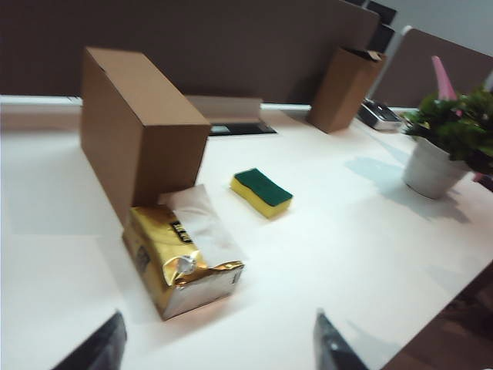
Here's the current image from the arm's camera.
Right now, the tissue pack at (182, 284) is 30 centimetres from the gripper tips.
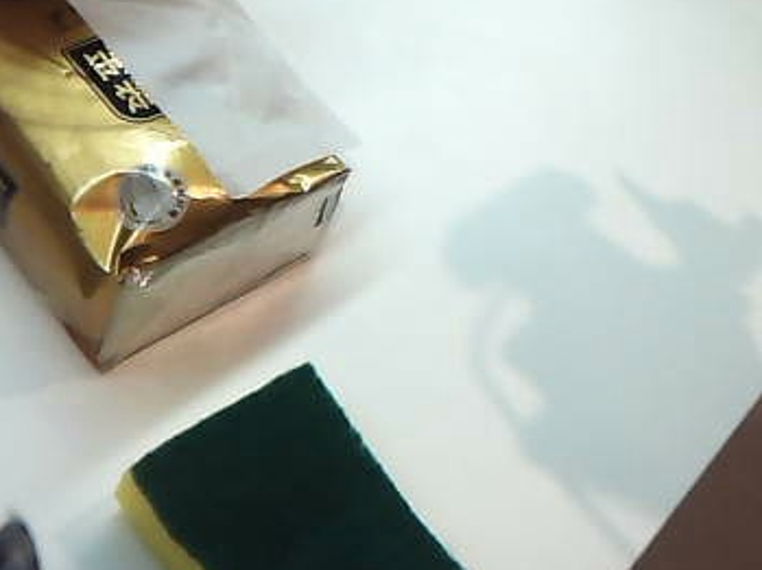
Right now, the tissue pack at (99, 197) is 26 centimetres from the gripper tips.
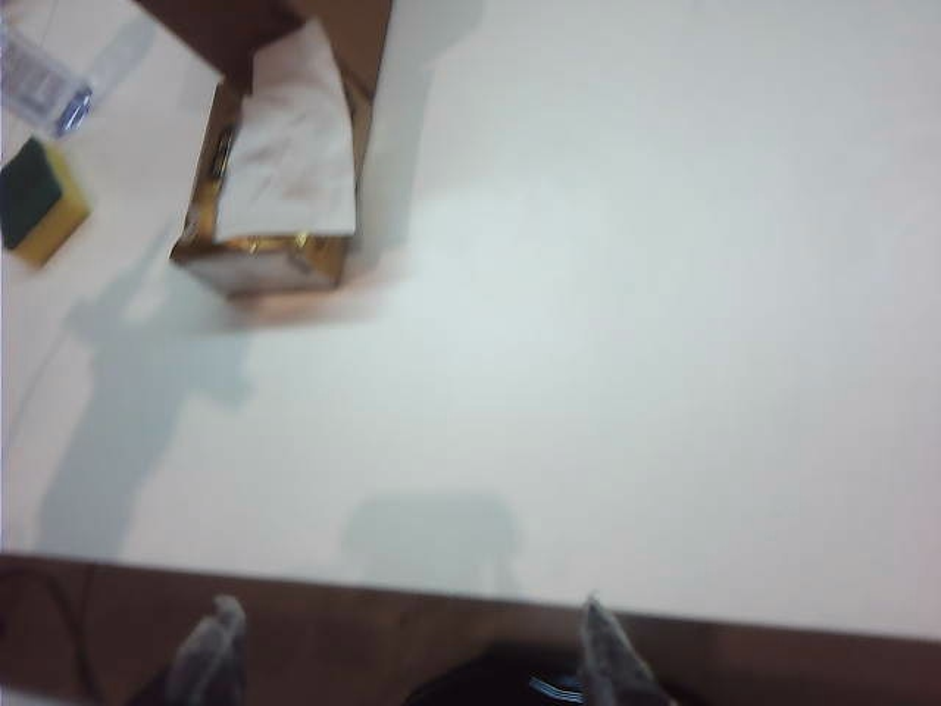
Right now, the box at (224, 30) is 43 centimetres from the gripper tips.
